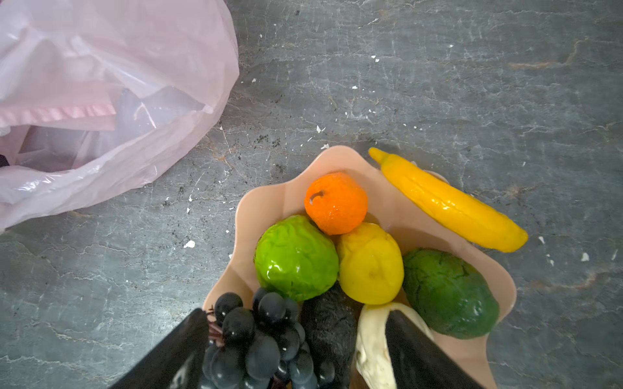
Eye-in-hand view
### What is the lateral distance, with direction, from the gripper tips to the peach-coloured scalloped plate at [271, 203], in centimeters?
left by 2.4

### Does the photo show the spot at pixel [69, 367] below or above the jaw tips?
below

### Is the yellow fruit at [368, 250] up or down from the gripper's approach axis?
down

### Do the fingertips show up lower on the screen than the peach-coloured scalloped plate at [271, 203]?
yes

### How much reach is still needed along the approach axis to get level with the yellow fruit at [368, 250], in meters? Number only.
0.083

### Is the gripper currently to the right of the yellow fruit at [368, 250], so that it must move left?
no

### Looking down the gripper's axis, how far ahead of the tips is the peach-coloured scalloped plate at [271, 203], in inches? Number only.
4.9

